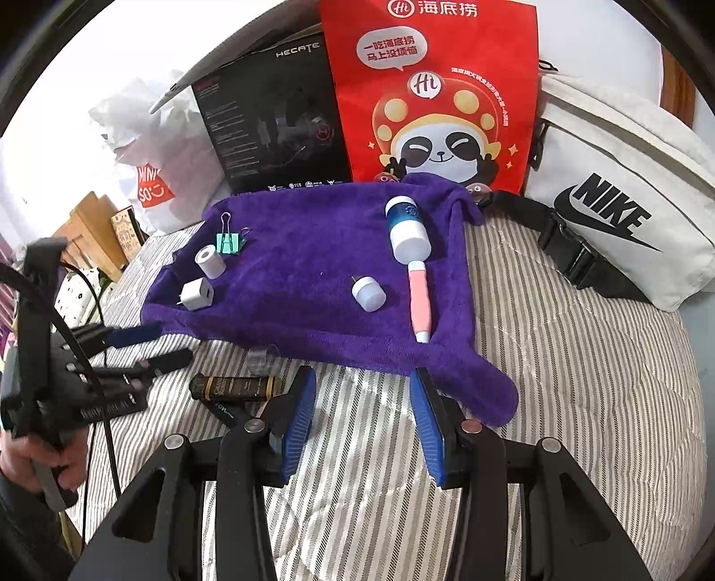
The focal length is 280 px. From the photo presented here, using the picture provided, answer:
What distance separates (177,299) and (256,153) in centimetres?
23.3

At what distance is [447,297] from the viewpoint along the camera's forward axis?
0.221 metres

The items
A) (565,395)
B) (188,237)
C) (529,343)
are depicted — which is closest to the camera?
(565,395)

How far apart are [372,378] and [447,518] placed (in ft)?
0.395

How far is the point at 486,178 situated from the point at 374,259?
182 millimetres

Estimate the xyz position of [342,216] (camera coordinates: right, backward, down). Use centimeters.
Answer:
(-2.4, -32.3, -10.6)

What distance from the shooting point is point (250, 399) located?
196 mm

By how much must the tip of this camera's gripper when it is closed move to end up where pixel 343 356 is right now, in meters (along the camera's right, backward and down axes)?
(-0.015, -0.069, 0.002)

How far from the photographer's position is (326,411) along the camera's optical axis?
0.195 meters

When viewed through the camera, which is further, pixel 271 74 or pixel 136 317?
pixel 136 317

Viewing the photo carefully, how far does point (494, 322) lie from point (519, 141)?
21.9 cm

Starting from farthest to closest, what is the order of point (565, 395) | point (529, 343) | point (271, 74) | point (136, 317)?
point (136, 317)
point (271, 74)
point (529, 343)
point (565, 395)

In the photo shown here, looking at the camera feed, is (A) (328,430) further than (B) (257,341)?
No

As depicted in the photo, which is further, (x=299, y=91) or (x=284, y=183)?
(x=284, y=183)

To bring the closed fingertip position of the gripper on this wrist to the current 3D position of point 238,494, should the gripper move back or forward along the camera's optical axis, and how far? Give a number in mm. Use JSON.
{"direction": "back", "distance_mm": 81}

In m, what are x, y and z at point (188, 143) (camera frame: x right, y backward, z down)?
(-0.264, -0.302, -0.243)

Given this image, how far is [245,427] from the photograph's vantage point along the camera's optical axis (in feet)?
0.241

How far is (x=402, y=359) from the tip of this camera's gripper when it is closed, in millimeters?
59

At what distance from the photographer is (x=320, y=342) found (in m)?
0.192

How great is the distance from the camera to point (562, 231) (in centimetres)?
22.3

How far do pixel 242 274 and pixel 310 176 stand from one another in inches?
6.89

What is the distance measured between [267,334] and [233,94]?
32.6 cm

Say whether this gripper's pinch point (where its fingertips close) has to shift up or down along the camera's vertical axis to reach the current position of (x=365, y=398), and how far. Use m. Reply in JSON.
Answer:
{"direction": "down", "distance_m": 0.035}

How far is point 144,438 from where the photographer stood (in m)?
0.188

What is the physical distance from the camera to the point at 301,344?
0.201m

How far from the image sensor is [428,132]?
262 millimetres

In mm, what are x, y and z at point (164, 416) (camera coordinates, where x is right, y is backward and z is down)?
(-197, -203, 113)
